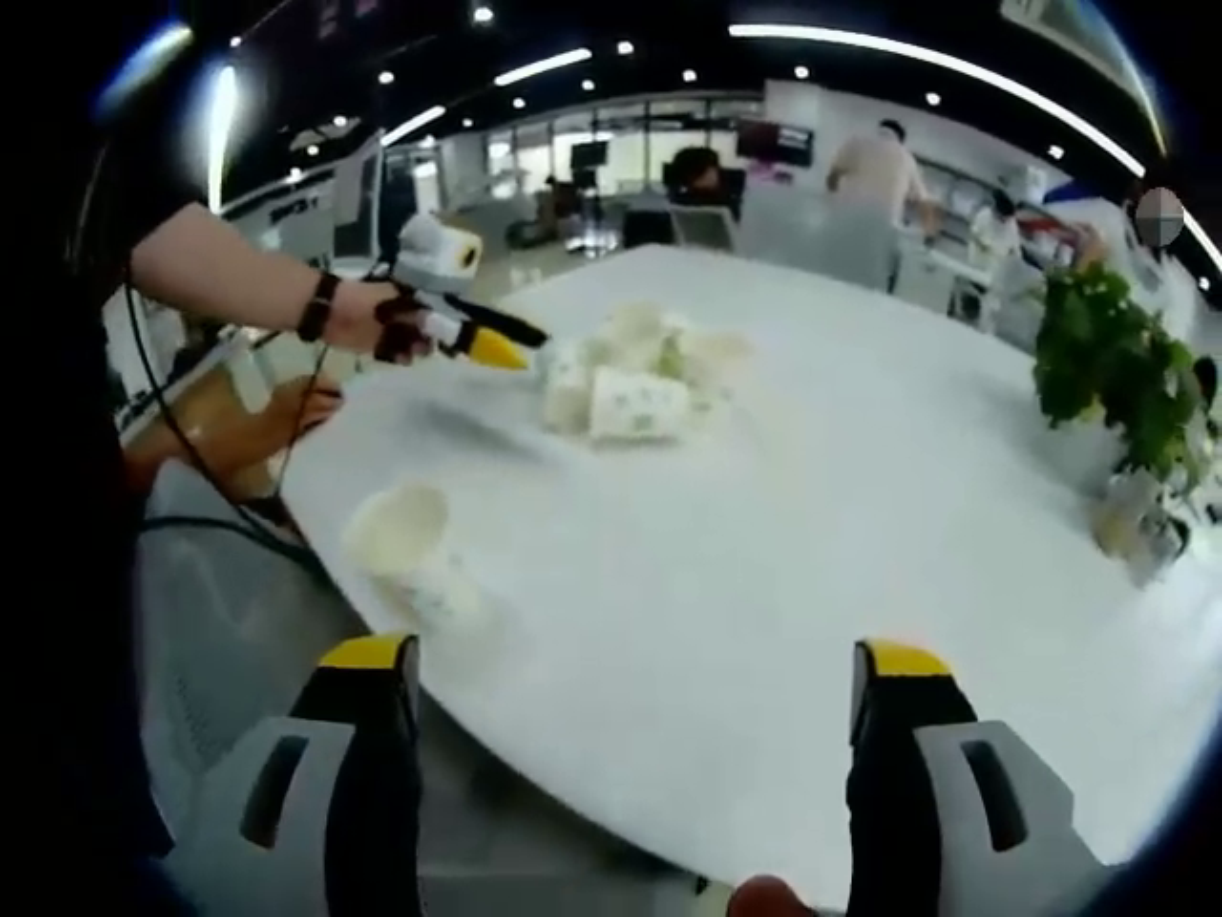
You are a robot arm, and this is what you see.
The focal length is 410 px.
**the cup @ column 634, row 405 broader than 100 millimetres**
No

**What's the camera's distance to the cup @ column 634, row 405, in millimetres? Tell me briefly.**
That's 349 millimetres.

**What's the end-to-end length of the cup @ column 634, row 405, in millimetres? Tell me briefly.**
About 89 millimetres.

